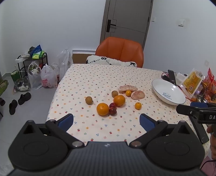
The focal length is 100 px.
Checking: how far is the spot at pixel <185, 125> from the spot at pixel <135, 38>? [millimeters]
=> 1986 millimetres.
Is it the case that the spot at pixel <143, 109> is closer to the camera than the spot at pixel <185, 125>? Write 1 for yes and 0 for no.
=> 0
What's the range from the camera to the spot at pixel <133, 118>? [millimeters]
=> 319 millimetres.
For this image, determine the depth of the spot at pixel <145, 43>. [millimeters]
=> 1746 millimetres.
